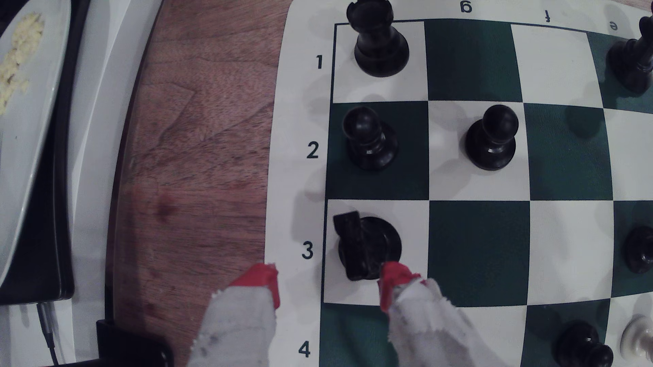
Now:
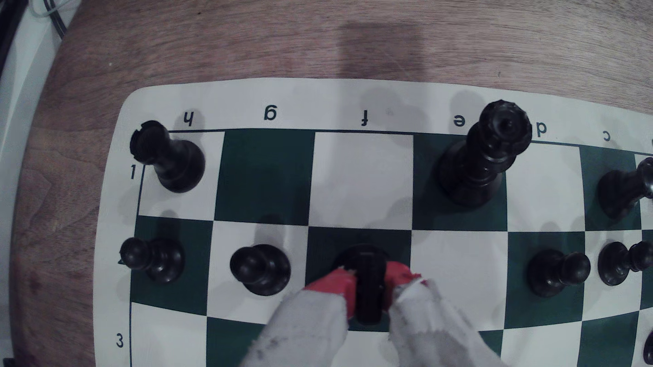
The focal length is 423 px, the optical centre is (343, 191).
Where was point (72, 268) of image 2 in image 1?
[233, 177]
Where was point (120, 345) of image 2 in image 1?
[309, 255]
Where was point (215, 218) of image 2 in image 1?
[430, 98]
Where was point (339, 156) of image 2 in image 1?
[535, 45]
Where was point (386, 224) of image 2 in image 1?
[584, 102]
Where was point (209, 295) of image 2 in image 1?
[431, 177]
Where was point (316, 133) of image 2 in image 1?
[511, 25]
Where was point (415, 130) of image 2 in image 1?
[586, 29]
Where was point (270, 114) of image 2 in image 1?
[466, 8]
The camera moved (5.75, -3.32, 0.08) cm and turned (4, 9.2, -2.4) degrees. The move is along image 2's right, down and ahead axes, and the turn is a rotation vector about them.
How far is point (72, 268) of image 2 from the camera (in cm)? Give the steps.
In image 1: (233, 177)
Lens distortion: too large to triangulate
Estimated depth ≈ 15.5 cm
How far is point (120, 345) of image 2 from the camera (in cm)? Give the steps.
In image 1: (309, 255)
Lens distortion: too large to triangulate
Estimated depth ≈ 14.4 cm
